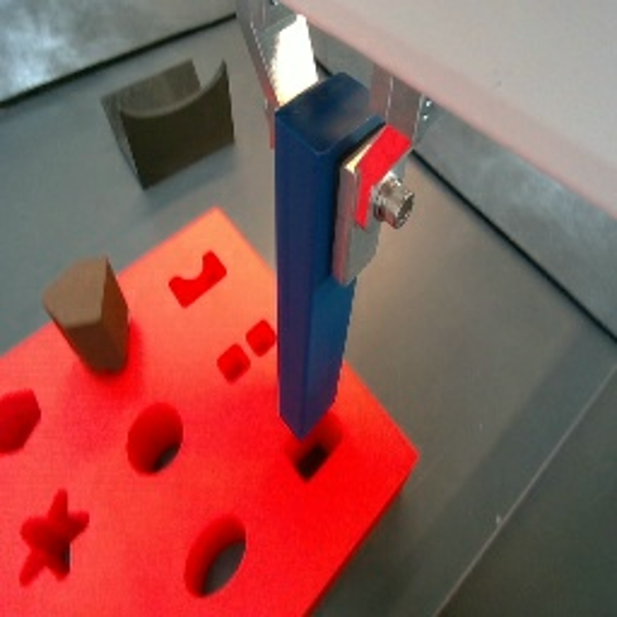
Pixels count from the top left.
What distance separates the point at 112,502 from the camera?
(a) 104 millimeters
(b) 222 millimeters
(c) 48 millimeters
(b)
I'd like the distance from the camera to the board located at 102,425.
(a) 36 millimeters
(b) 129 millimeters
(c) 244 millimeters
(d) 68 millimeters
(c)
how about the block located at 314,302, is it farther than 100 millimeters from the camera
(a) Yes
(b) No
(a)
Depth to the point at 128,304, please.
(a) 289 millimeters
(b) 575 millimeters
(a)
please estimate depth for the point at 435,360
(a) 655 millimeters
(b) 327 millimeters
(b)
